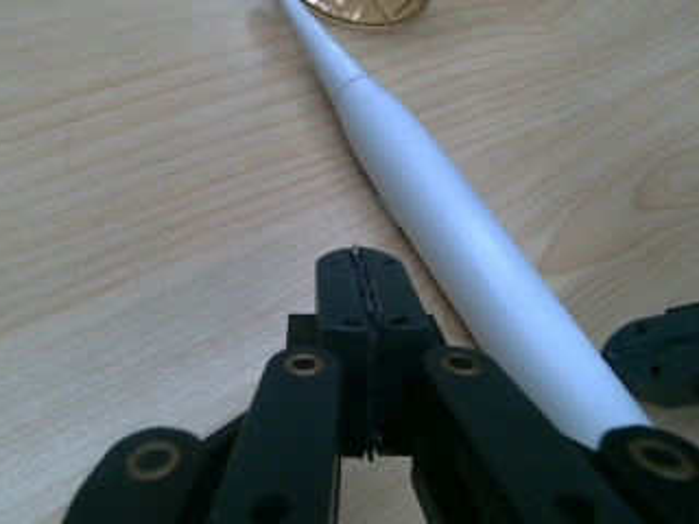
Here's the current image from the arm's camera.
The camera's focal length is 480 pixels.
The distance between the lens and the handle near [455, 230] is 5.6in.
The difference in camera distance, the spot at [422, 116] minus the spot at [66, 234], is 2.1in.
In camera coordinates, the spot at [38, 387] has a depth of 4.5in.
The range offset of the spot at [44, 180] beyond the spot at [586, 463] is 3.4in.
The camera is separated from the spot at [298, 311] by 5.5in.
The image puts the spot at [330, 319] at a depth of 3.1in.
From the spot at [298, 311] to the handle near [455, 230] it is 2.0in.
